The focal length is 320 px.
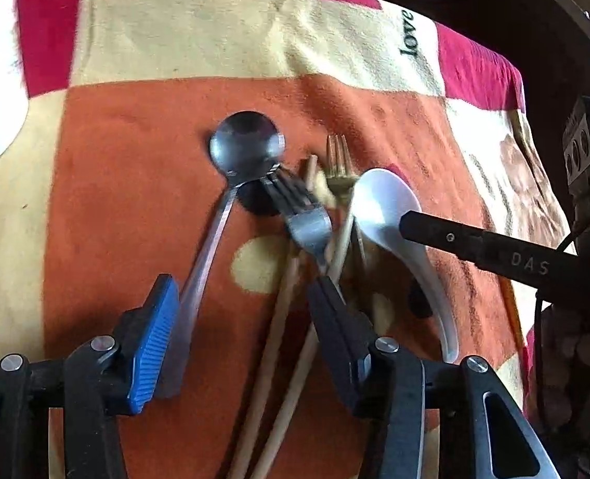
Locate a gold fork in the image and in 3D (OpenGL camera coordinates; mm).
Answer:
[338,173], at (29, 43, -207)

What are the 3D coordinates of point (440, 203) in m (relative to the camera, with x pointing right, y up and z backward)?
(0.120, 0.026, -0.243)

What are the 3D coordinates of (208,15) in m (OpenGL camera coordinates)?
(-0.056, 0.160, -0.183)

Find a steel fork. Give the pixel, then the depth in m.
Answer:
(301, 211), 0.172 m

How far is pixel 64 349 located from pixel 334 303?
0.12 metres

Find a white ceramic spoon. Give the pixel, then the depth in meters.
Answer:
[390,209], 0.209 meters

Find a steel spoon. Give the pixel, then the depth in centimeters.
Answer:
[244,151], 17.6 centimeters

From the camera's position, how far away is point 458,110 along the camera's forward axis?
30.5cm

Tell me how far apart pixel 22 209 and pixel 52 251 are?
0.105 feet

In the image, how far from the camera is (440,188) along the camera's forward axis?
0.25 meters

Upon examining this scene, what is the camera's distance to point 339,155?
0.696ft

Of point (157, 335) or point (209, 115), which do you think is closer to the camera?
point (157, 335)

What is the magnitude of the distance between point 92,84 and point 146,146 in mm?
64

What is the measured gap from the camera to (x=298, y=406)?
5.86 inches

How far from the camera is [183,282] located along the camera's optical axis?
5.81 inches

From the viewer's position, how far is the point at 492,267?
0.451 feet

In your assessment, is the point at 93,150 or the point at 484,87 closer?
the point at 93,150

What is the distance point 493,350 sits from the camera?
0.22 metres

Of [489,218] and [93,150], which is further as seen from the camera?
[489,218]

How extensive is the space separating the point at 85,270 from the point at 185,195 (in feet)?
0.22

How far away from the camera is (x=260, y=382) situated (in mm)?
144
